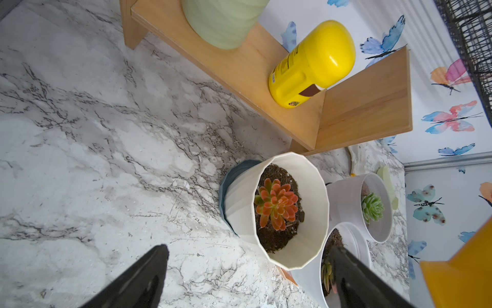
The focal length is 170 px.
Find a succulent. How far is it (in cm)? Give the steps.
Pixel: (373, 209)
Edges: (368, 195), (376, 221)
Apparent span = √((376 - 368)² + (221 - 195)²) = 27 px
Actual span ≈ 5.3 cm
Depth = focal length · actual span / apparent span = 170 · 5.3 / 27 = 33.4 cm
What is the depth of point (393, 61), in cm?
28.3
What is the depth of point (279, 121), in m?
0.305
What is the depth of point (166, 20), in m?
0.227
